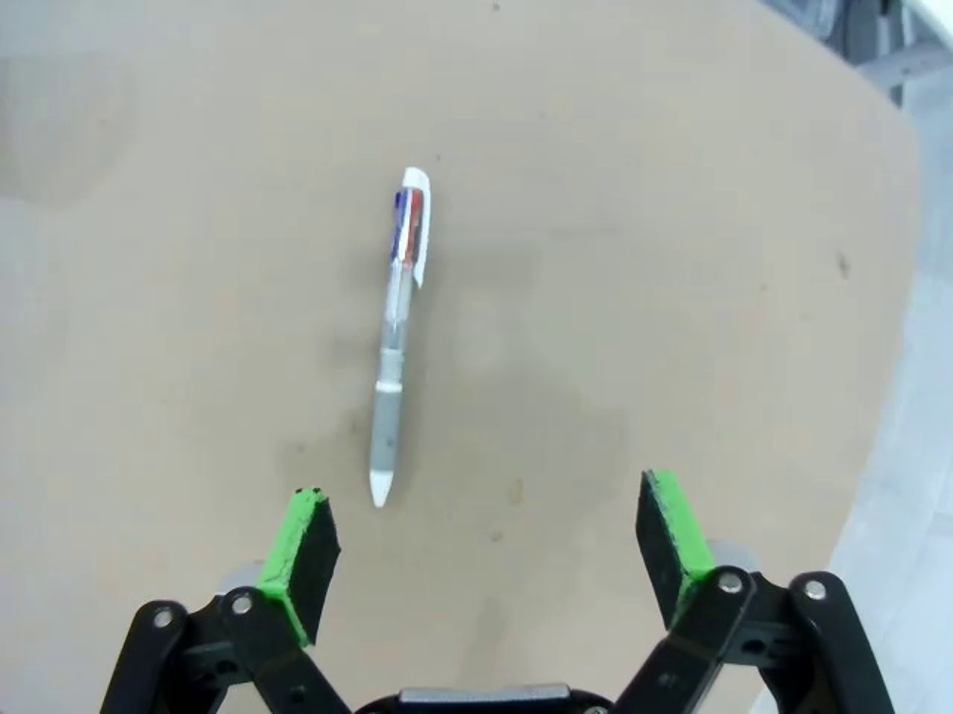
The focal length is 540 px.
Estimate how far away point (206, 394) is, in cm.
21.7
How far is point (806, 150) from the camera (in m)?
0.253
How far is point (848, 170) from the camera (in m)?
0.259
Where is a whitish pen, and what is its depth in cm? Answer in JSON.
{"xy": [411, 231], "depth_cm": 22.1}
